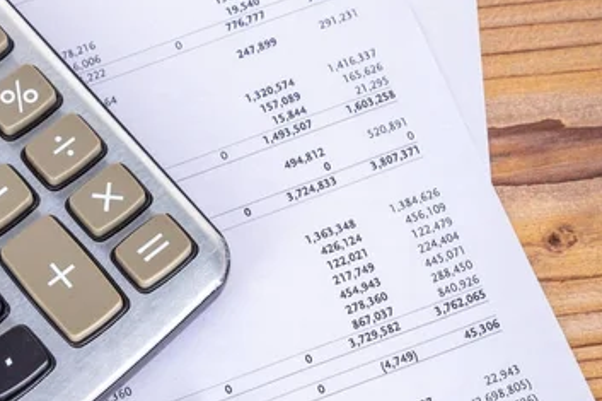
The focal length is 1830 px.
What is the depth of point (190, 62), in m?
0.35
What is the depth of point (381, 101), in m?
0.35
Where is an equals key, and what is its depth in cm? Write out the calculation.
Position in the image: (154, 251)
Edges: (127, 273), (183, 231)
Apparent size = √((183 − 127)² + (273 − 231)²) = 70 px
Real size ≈ 1.2 cm
Distance = focal length × real size / apparent size = 1830 × 1.2 / 70 = 31.4 cm
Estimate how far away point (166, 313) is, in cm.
32.1
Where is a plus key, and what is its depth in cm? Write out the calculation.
Position in the image: (62, 280)
Edges: (21, 231), (104, 328)
Apparent size = √((104 − 21)² + (328 − 231)²) = 128 px
Real size ≈ 2.2 cm
Distance = focal length × real size / apparent size = 1830 × 2.2 / 128 = 31.5 cm
